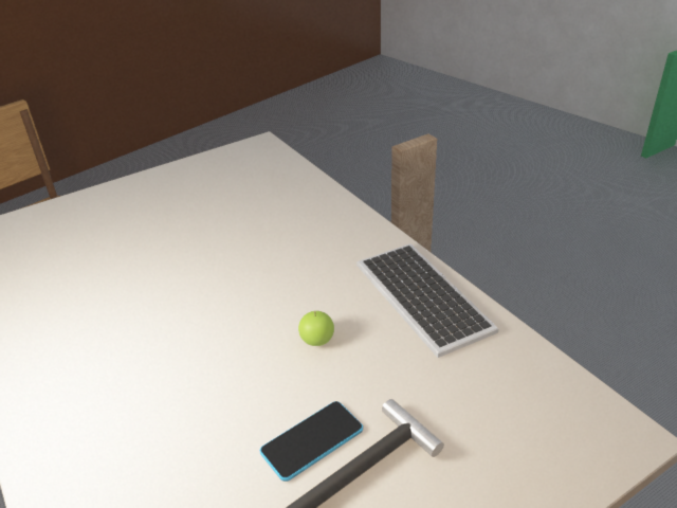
### Distance to the keyboard at (426, 300) exceeds distance to the hammer at (373, 455) by how much? Answer in a sentence.
Subtracting the depth of the hammer at (373, 455) from that of the keyboard at (426, 300) gives 11.1 inches.

### how far the hammer at (373, 455) from the keyboard at (426, 300)
Answer in a sentence.
A straight line from the hammer at (373, 455) to the keyboard at (426, 300) would be 14.5 inches long.

### What's the camera's distance to the phone at (310, 440)? Answer in a sentence.
The distance between the lens and the phone at (310, 440) is 39.1 inches.

### Checking: how far is the surface at (488, 288) from my camera right now? Answer in a sentence.
The distance between the camera and the surface at (488, 288) comes out to 105.5 inches.

